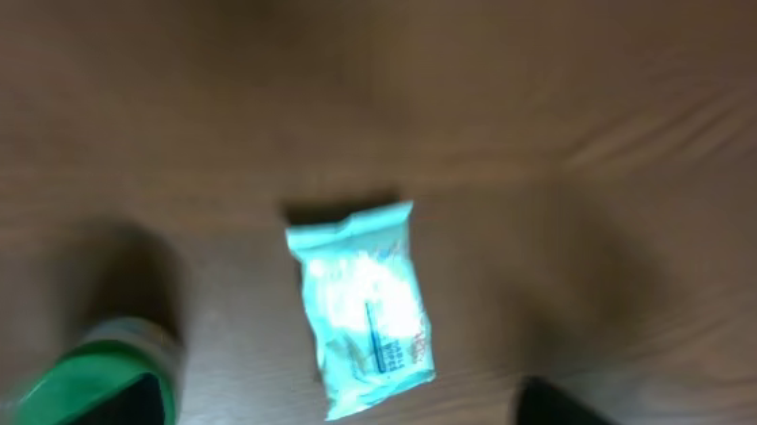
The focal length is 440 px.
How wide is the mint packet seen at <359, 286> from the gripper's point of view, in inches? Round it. I'd estimate 3 inches.
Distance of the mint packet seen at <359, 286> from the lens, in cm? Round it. Roughly 28 centimetres.
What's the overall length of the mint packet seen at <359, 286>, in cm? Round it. Approximately 12 centimetres.
